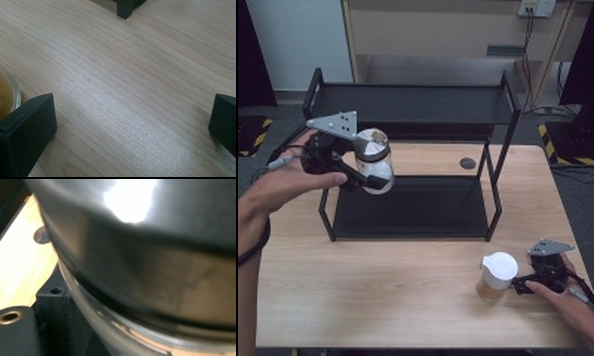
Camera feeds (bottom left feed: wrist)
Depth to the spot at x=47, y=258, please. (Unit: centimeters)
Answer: The z-distance from the camera to the spot at x=47, y=258 is 50.1 centimeters.
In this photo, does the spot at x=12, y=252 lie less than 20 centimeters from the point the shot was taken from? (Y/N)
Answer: N
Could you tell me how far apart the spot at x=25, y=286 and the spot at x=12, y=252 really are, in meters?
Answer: distance from the spot at x=25, y=286 to the spot at x=12, y=252 is roughly 0.090 meters
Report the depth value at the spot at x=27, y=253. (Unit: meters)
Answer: Relative to the camera, the spot at x=27, y=253 sits at a depth of 0.517 meters.
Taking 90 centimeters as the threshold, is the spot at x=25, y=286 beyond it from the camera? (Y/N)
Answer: N
